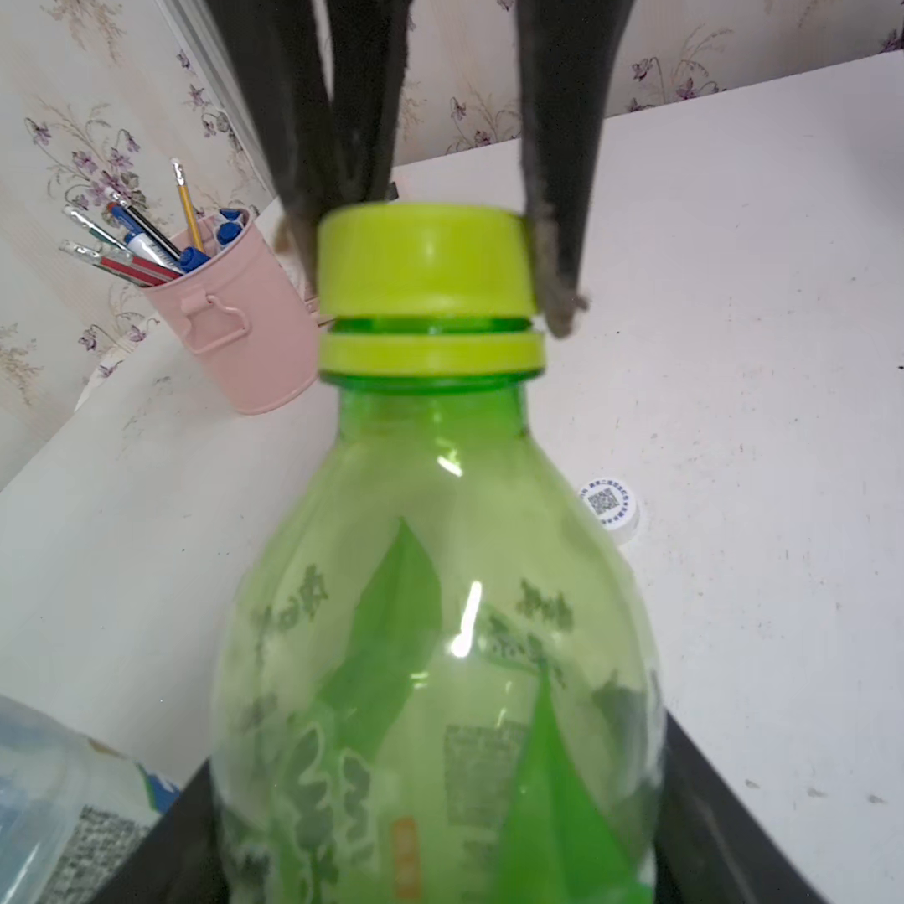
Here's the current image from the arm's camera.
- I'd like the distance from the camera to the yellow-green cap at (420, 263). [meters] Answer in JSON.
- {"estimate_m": 0.067}
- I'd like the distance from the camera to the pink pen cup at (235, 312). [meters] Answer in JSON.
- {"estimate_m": 0.382}
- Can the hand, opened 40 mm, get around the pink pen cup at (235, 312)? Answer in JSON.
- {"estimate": false}
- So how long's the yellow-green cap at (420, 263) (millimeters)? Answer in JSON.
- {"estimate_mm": 27}
